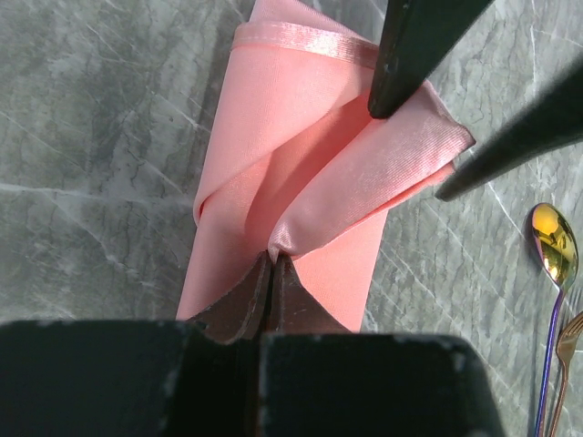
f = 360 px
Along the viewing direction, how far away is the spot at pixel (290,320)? roughly 0.081 meters
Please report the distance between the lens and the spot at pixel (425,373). roughly 0.031 meters
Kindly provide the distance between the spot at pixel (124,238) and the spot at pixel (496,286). roughly 0.216 meters
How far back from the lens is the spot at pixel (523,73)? roughly 0.211 meters
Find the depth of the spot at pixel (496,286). roughly 0.225 meters
